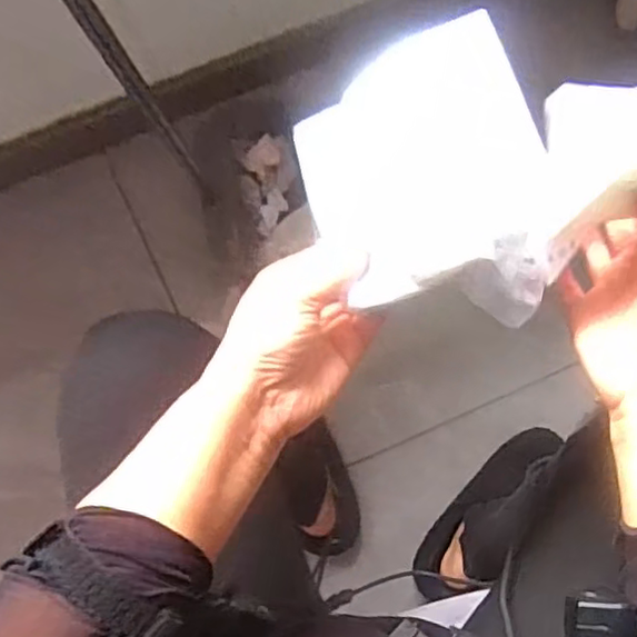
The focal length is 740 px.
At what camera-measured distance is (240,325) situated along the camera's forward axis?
425mm

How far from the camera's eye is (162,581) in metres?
0.362

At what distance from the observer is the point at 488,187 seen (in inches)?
16.29

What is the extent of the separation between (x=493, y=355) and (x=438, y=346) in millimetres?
72

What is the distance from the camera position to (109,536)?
0.364m

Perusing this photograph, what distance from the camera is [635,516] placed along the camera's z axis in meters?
0.363

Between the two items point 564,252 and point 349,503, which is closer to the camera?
point 564,252

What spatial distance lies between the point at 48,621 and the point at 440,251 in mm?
272

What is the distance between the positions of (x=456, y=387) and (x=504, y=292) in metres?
0.527

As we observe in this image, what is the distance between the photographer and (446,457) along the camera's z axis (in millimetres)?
945

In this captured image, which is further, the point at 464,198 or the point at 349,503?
the point at 349,503

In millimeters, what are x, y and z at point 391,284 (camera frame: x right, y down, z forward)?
(43, -17, 425)

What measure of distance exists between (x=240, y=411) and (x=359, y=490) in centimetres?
56.0

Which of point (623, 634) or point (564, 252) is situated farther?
point (564, 252)

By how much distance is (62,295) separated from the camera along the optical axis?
3.786 feet

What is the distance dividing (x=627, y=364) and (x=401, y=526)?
604 millimetres

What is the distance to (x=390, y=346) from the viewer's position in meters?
0.931

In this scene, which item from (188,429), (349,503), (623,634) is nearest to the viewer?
(623,634)

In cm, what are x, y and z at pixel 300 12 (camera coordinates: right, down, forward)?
(-0.8, -35.2, 100.8)

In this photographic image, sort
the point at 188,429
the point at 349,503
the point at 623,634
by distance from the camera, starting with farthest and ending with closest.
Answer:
the point at 349,503 → the point at 188,429 → the point at 623,634

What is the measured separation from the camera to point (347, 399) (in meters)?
0.920

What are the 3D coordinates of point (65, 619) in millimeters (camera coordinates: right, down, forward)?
(-116, 141, 346)

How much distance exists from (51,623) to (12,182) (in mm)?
806
